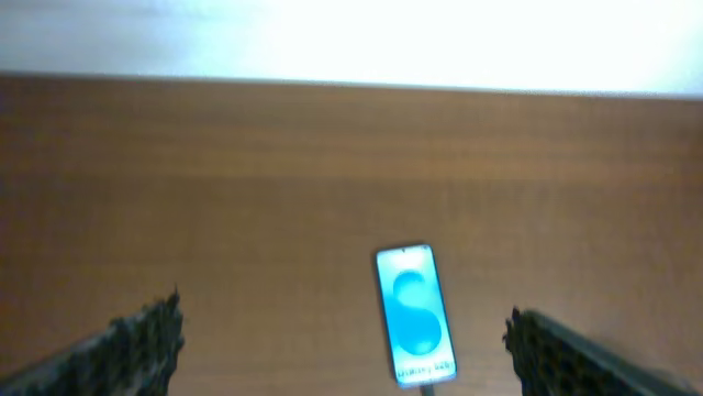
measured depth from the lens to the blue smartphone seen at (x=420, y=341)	43.0 centimetres
